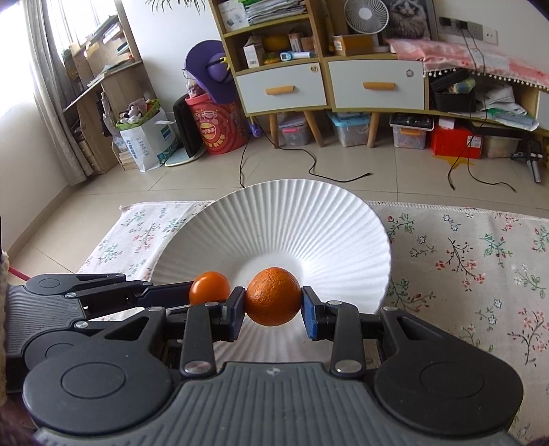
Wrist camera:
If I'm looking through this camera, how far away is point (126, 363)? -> 5.1cm
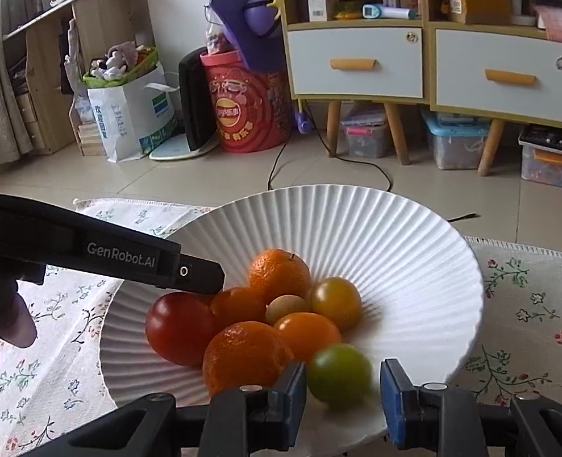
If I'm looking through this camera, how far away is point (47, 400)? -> 23.3cm
